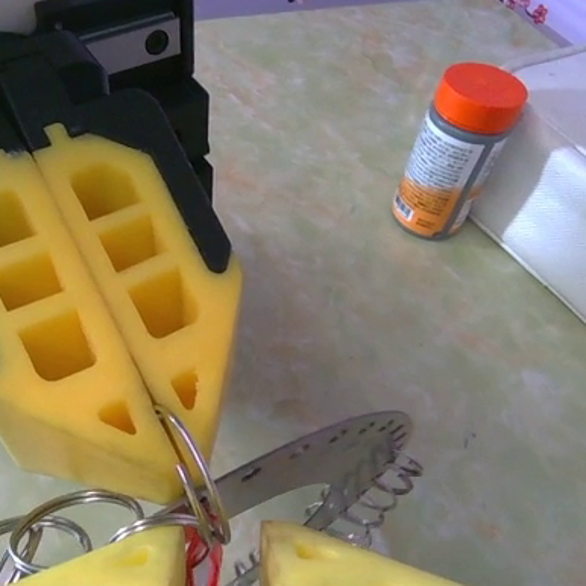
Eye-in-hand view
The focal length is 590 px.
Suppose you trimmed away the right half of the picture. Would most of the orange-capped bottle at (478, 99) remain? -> no
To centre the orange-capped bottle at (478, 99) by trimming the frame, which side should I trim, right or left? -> left
